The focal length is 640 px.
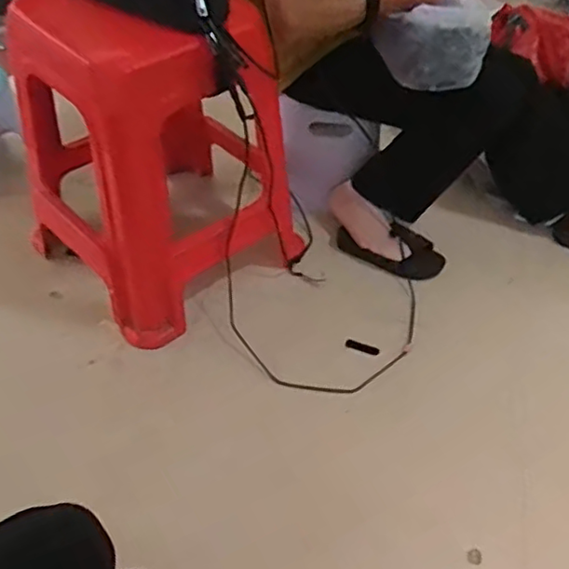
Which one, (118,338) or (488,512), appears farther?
(118,338)

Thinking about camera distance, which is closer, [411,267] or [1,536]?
[1,536]

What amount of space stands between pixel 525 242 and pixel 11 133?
973 millimetres

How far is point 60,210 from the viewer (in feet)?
3.606

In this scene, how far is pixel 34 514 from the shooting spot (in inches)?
21.26

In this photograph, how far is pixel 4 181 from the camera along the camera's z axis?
119.3 cm

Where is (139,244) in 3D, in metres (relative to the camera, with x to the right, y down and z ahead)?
(-0.236, -0.065, 1.065)

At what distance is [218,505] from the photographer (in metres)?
0.849

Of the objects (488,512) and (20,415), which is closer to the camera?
(488,512)

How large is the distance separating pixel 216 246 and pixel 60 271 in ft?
0.963

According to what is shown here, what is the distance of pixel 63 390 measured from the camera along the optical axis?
1.048 metres

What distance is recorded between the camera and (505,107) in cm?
118.9

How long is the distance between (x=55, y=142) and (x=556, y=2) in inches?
67.06

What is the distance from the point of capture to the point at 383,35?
1079 millimetres

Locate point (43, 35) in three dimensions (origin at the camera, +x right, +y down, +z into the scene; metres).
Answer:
(-0.303, -0.314, 0.835)

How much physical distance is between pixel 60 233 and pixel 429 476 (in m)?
0.727

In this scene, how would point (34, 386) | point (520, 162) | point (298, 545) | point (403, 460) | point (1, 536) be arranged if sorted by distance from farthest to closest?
1. point (520, 162)
2. point (34, 386)
3. point (403, 460)
4. point (298, 545)
5. point (1, 536)

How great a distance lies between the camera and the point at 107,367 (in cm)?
107.1

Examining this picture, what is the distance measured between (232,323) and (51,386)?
0.302 meters

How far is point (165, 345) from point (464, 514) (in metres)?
0.543

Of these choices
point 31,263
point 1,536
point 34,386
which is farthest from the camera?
point 31,263

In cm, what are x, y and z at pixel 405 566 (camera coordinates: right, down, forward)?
(16.3, 38.1, 85.4)

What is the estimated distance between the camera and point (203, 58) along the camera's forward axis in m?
0.844
